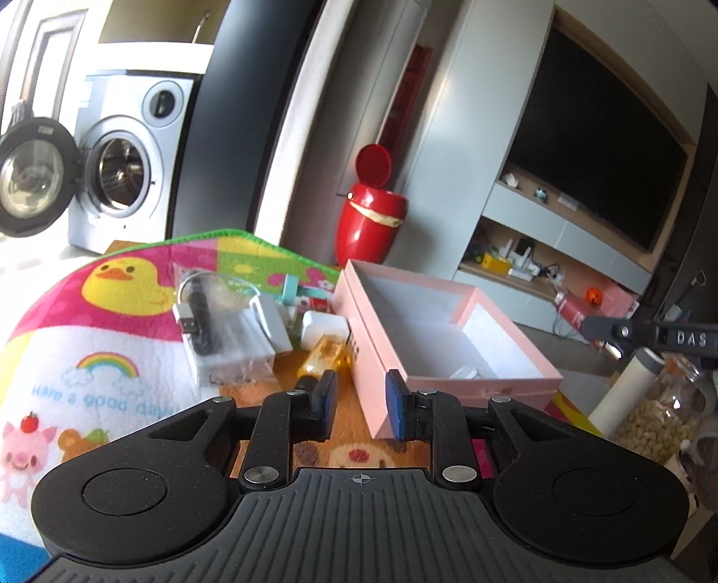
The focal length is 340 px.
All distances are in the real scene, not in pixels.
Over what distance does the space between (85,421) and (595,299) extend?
118.02 inches

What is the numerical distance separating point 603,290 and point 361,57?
8.208 ft

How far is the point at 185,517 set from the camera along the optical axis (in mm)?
44

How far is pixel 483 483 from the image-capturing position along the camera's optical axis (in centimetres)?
6.0

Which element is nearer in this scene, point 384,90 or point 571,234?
point 384,90

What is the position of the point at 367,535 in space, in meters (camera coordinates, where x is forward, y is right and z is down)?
(0.045, 0.001, 0.039)

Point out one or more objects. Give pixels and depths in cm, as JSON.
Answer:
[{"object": "clutter", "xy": [251, 323], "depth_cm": 29.3}]

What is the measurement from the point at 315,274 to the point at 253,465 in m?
0.423

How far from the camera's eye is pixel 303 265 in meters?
0.494

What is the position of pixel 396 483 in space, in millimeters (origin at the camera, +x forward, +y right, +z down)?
(59, 7, 37)

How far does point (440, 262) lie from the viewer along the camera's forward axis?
1.832m

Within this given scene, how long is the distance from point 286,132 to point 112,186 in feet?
2.773

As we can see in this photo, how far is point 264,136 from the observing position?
1.069 m

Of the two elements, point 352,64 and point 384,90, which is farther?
point 384,90

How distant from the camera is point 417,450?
0.840ft

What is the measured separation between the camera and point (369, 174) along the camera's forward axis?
54.32 inches

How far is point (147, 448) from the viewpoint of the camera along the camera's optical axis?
0.200ft
